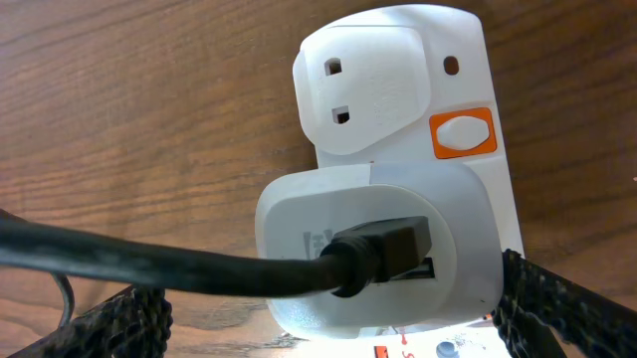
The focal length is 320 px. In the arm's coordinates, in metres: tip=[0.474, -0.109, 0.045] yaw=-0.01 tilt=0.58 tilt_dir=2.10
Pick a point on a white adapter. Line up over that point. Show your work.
White adapter: at (396, 97)
Going straight down, the gripper lands at: (314, 296)
Gap right in the picture ≈ 0.022 m
Gap up in the picture ≈ 0.063 m
Picture right, in the arm's axes = (cos(yaw), sin(yaw)) = (cos(-0.01), sin(-0.01)) = (1.000, -0.010)
Picture up, in the arm's axes = (-sin(yaw), cos(yaw)) = (0.010, 1.000)
Move = gap right × picture right + gap up × picture up = 0.022 × (1.000, -0.010) + 0.063 × (0.010, 1.000) = (0.023, 0.063) m
Target = tip + move = (0.474, -0.109) + (0.023, 0.063) = (0.497, -0.046) m
Distance to move = √(0.023² + 0.063²) = 0.067 m
Lined up before moving (within 0.02 m)? 0.067 ≥ 0.02, so no
